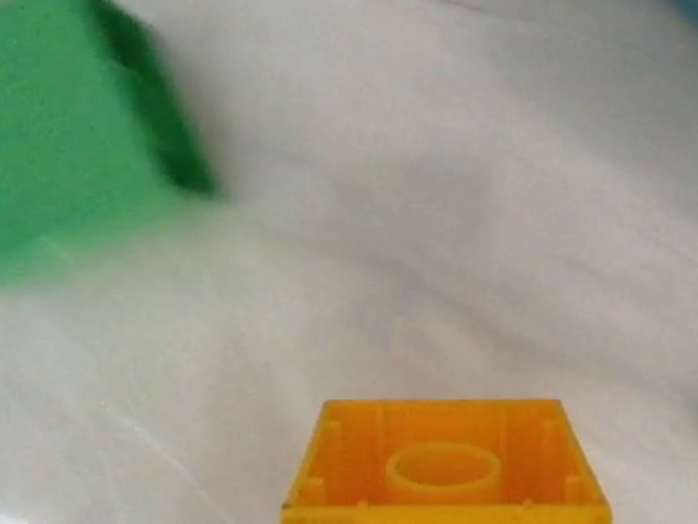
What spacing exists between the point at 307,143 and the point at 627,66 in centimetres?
5.6

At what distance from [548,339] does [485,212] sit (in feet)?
0.082

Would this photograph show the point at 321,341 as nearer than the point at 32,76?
No

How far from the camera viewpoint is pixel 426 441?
0.090 meters

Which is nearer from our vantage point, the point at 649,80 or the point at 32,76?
the point at 32,76

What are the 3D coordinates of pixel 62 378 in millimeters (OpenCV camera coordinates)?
(-49, 21, 140)

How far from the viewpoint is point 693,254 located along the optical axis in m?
0.131

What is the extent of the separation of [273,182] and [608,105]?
0.191ft

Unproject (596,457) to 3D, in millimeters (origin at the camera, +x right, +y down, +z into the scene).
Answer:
(45, 35, 134)

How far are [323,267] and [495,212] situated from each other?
0.031 m

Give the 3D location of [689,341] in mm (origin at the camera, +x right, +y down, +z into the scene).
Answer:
(61, 14, 132)

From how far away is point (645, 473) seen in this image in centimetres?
13.4

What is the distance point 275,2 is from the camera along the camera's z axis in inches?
5.26

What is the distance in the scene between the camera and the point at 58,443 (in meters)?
0.141

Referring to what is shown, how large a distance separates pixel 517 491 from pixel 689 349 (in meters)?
0.060

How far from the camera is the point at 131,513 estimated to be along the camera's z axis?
0.462ft

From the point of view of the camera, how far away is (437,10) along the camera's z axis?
13.2cm

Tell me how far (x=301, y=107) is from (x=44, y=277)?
0.173 feet

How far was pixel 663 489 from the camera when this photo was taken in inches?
5.26

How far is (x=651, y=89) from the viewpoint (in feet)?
0.426

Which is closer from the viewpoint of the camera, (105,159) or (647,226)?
(105,159)
